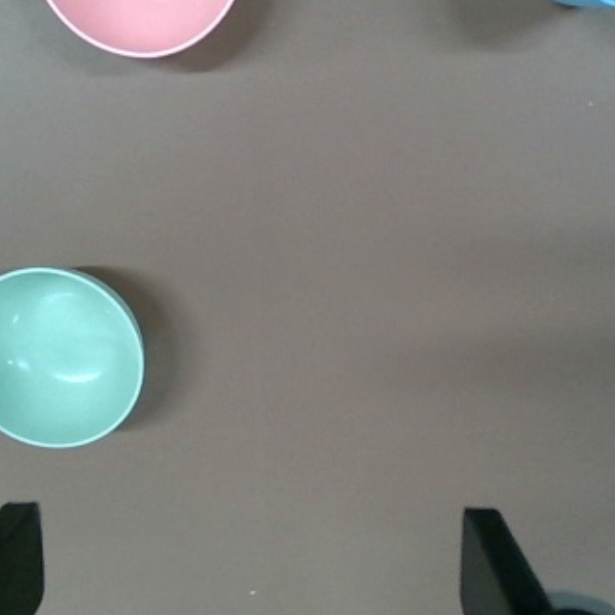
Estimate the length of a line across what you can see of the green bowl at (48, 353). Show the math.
Physical size: about 13.2 cm
Opposite edges: (48, 268), (48, 446)
Apparent size = 446 - 268 = 178 px
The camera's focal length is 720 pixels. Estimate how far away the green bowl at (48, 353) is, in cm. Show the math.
Depth = focal length * physical size / apparent size = 720 * 13.2 / 178 = 53.4 cm
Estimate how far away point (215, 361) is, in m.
0.558
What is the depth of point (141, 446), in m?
0.577
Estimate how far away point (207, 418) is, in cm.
57.0
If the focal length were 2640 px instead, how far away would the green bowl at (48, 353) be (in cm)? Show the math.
Depth = focal length * physical size / apparent size = 2640 * 13.2 / 178 = 195.8 cm
